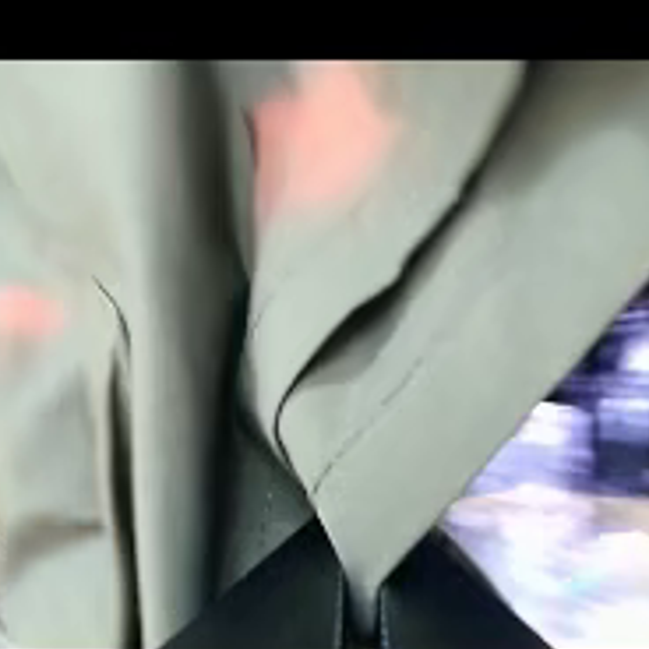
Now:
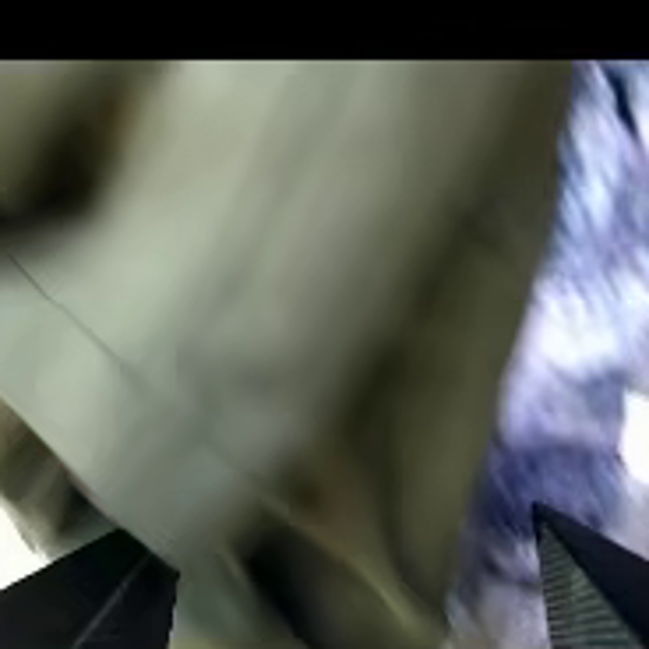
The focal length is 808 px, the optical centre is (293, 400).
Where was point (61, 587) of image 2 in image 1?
on the gripper
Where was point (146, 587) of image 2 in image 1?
on the gripper
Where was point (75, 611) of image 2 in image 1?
on the gripper
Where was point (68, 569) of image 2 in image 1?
on the gripper
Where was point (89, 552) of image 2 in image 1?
on the gripper
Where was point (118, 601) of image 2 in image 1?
on the gripper
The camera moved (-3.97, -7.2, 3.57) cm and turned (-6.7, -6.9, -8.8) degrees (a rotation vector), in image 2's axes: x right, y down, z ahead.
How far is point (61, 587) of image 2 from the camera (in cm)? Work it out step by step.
In image 1: it moves with the camera, so can't triangulate
Depth ~ 12.2 cm
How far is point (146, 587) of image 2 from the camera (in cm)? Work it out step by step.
In image 1: it moves with the camera, so can't triangulate
Depth ~ 14.2 cm
